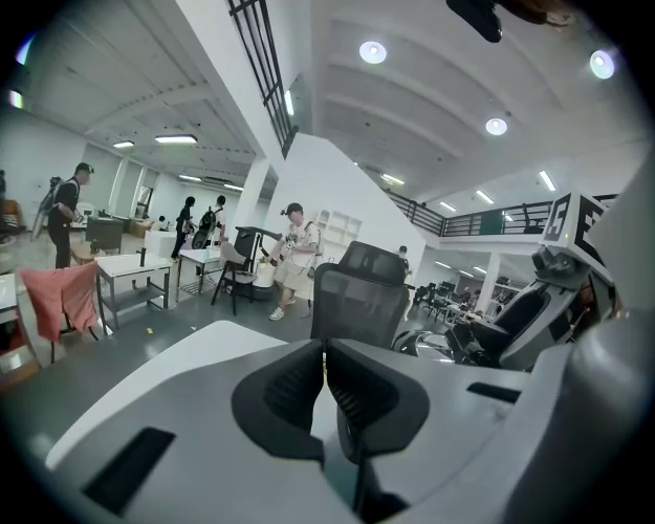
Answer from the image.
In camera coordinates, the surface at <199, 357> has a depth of 0.284 m.
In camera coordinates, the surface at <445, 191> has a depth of 4.773 m.
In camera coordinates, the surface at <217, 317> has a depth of 1.547 m.
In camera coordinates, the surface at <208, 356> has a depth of 0.300 m.
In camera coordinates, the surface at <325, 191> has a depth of 3.380 m.
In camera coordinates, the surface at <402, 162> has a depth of 5.129 m.
